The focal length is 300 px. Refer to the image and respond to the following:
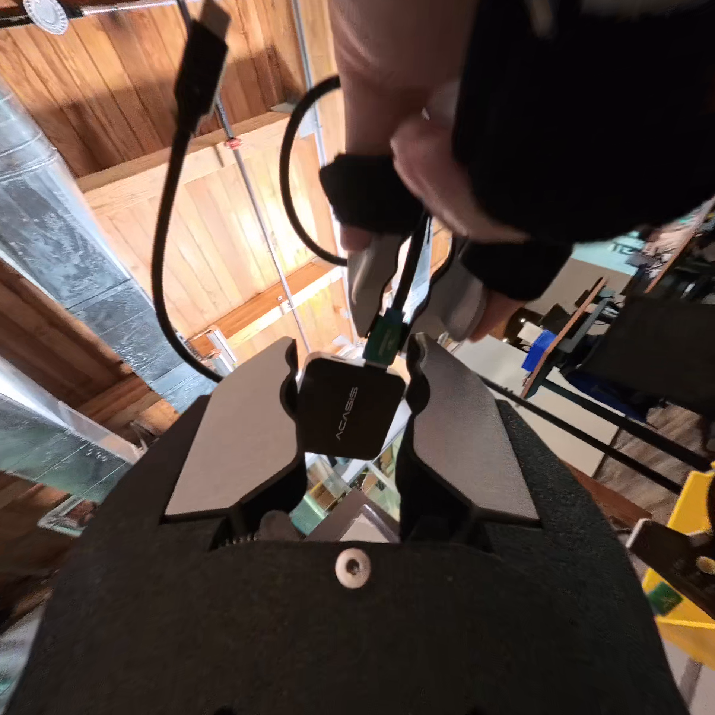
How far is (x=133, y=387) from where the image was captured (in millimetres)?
2330

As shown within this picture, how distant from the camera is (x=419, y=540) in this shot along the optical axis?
0.055 m

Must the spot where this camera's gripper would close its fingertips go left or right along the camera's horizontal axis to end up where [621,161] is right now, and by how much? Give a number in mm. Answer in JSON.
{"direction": "right", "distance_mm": 43}

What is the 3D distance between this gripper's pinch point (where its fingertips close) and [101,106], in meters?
2.410

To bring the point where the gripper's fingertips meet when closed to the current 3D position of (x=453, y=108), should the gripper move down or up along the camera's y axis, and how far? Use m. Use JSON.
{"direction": "up", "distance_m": 0.047}

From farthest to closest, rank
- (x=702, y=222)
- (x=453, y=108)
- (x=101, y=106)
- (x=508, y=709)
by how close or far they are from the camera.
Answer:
(x=702, y=222) → (x=101, y=106) → (x=453, y=108) → (x=508, y=709)

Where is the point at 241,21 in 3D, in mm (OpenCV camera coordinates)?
(-708, -2050, 1832)

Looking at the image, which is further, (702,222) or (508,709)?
(702,222)

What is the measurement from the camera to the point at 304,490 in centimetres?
7.7

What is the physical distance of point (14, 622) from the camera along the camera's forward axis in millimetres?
2455

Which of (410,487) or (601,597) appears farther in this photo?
(410,487)

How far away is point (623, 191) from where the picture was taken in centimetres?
5.0

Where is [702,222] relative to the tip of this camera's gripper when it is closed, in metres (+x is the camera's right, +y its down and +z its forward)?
(3.396, -1.321, 2.811)

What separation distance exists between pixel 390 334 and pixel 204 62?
128mm

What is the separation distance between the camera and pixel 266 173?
7.758ft

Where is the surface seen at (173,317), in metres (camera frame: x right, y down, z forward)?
(-1.480, -0.325, 2.416)

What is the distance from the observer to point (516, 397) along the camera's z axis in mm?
1951

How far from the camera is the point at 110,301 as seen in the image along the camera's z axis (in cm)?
155.0

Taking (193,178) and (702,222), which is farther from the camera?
(702,222)

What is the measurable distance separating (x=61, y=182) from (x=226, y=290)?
140.0 centimetres

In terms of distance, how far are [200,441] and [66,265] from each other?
6.122 ft

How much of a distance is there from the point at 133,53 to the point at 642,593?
8.473 feet

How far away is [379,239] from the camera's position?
0.133 metres

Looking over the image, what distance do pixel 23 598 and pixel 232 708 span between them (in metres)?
4.309

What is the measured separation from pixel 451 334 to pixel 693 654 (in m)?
0.434

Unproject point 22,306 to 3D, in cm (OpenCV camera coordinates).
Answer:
(-198.2, -30.1, 177.7)

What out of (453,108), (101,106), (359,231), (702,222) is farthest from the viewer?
(702,222)
